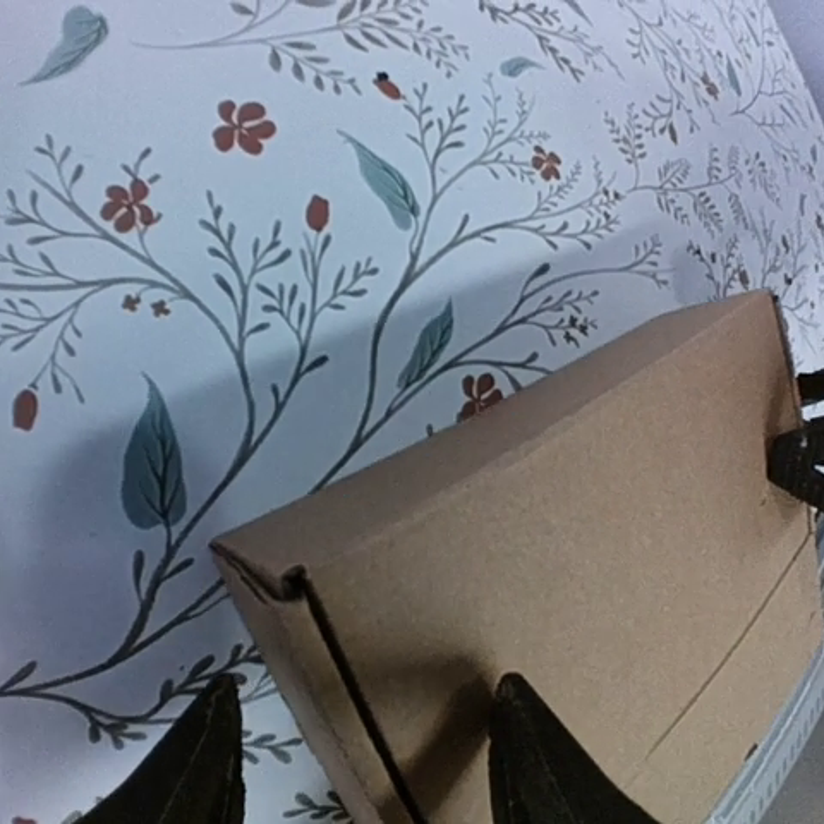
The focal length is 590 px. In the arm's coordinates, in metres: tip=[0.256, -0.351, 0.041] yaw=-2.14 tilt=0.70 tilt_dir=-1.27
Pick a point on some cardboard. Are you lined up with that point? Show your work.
Cardboard: at (594, 539)
Spot straight below the gripper: (367, 706)
Offset right in the picture ≈ 0.047 m
Offset up in the picture ≈ 0.027 m
Picture right, in the arm's axes = (cos(yaw), sin(yaw)) = (cos(-2.14), sin(-2.14)) = (-0.539, -0.842)
Picture up, in the arm's axes = (-sin(yaw), cos(yaw)) = (0.842, -0.539)
Move = offset right · picture right + offset up · picture up = 0.047 · (-0.539, -0.842) + 0.027 · (0.842, -0.539) = (-0.003, -0.054) m
New position = tip + move = (0.256, -0.351) + (-0.003, -0.054) = (0.253, -0.405) m
Length of the move = √((-0.003)² + (-0.054)²) = 0.054 m
Lined up (within 0.02 m)? 0.054 ≥ 0.02, so no
